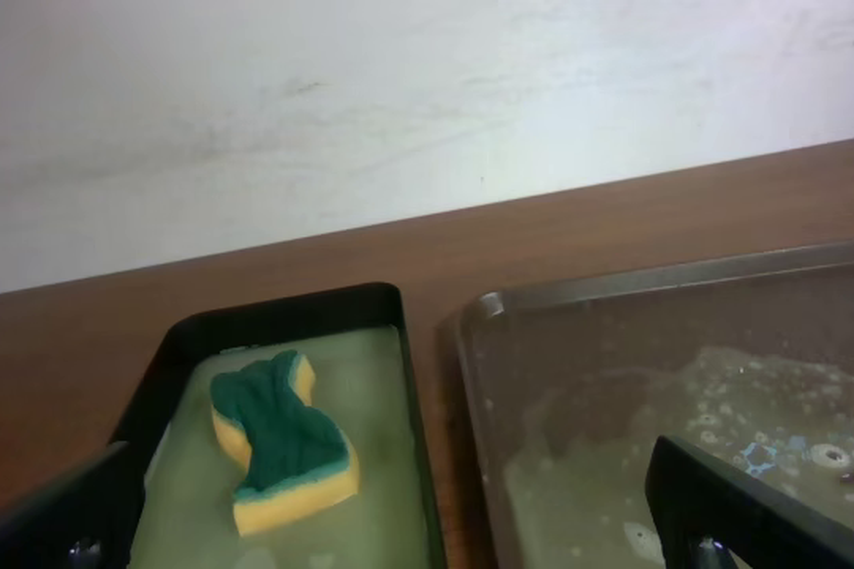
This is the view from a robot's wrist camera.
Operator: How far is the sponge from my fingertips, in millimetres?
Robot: 217
